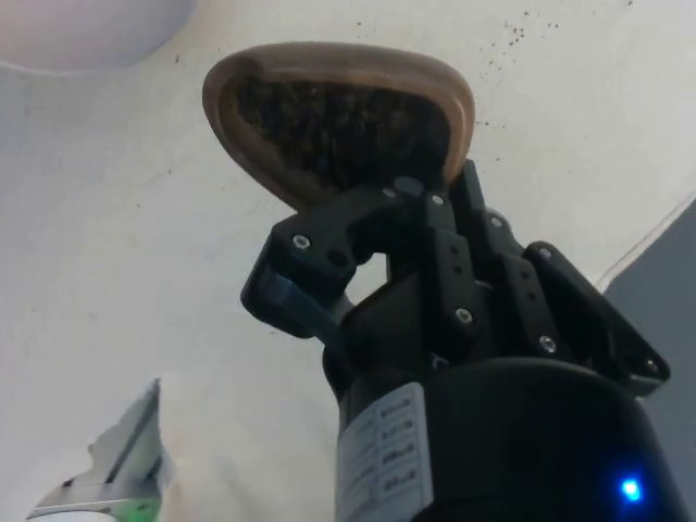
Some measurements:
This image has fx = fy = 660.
how far is the spot at (73, 164) from the spot at (612, 45) in real life
Answer: 36.7 cm
Estimate the camera's range to the spot at (119, 46).
Answer: 30.5 cm
Depth of the spot at (57, 111) from the viewer?
Answer: 36.2 cm
What's the depth to the spot at (612, 45)?
Answer: 46.7 cm
Would you say the spot at (539, 84) is behind the spot at (85, 48), depth-wise, from the camera's view? Yes or no?
Answer: Yes
Is the spot at (73, 164) farther from the camera than the spot at (548, 78), or is it the other way around?
Answer: The spot at (548, 78)
